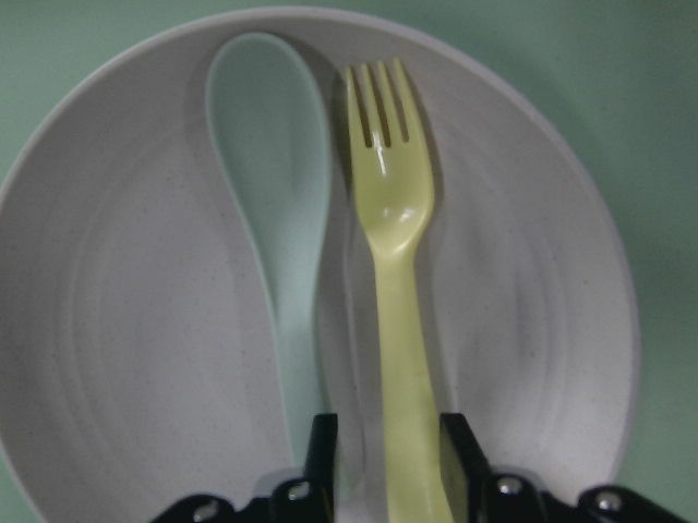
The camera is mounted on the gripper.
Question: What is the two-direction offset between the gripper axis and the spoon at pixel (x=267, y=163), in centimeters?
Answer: 3.8 left, 8.9 up

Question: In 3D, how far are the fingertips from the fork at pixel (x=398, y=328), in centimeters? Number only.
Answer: 3.8

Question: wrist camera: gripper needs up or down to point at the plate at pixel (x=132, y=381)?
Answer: up

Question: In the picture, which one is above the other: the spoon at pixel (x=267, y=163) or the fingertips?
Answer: the spoon at pixel (x=267, y=163)

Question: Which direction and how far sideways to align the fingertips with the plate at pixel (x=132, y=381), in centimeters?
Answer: 9.0 left

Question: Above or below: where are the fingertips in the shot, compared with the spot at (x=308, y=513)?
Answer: above

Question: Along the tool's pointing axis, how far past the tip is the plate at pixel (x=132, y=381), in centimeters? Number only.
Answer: 2.0

